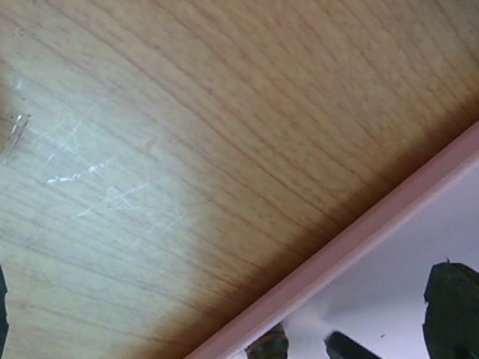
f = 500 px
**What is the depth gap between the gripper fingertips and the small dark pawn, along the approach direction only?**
1.8 inches.

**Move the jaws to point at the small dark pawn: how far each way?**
Right 0.7 inches, down 2.9 inches.

